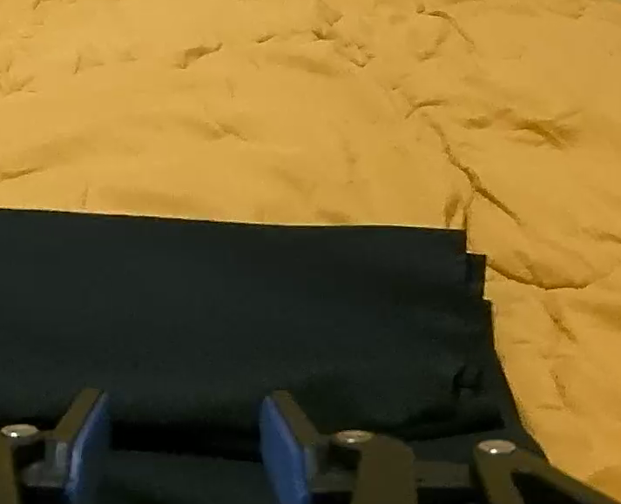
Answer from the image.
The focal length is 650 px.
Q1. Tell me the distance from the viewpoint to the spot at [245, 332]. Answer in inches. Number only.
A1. 8.3

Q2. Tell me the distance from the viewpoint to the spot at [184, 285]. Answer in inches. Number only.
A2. 9.1

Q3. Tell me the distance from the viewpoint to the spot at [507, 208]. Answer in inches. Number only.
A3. 13.0

